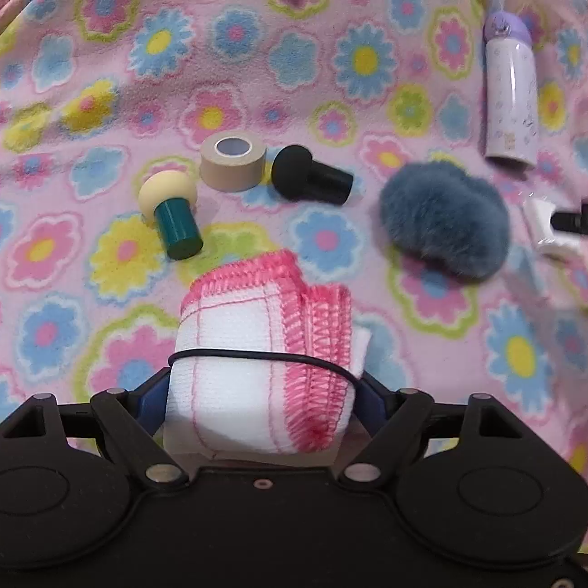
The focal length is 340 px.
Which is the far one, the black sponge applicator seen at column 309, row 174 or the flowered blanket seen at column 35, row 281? The black sponge applicator.
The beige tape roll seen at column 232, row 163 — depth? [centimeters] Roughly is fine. Approximately 22 centimeters.
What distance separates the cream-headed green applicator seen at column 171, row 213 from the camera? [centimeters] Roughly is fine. Approximately 19 centimeters.
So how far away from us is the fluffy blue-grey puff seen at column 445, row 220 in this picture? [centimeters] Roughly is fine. Approximately 16 centimeters.
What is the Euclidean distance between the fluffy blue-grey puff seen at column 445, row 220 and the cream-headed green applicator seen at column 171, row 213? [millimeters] Approximately 158 millimeters.
